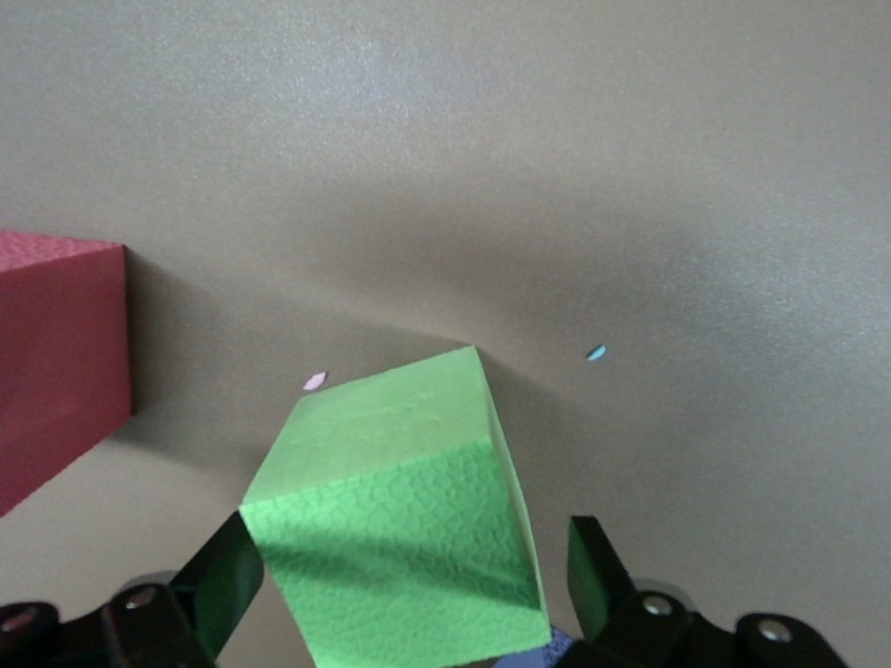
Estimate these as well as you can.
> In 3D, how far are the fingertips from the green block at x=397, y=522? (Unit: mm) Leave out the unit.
49
